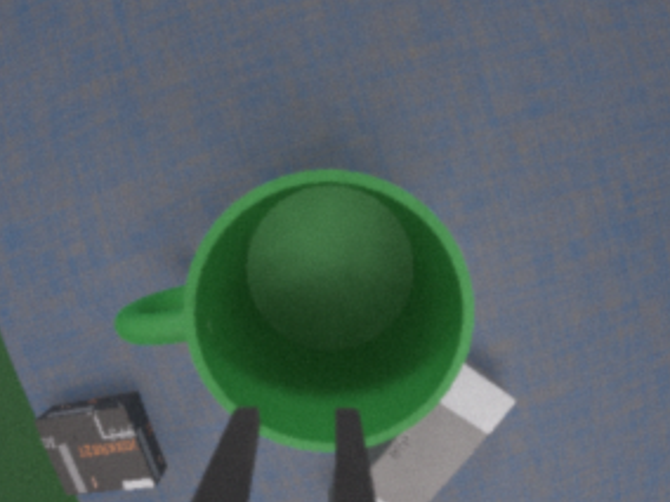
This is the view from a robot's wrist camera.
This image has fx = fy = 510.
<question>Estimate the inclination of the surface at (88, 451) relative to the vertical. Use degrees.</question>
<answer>90 degrees</answer>
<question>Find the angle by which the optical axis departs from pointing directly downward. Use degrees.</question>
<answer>7 degrees</answer>
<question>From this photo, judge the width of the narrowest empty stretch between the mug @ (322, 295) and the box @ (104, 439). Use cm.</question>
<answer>5.3 cm</answer>
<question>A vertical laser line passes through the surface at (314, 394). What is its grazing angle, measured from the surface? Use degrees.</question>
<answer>0 degrees</answer>
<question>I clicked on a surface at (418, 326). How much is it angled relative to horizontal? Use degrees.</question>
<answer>90 degrees</answer>
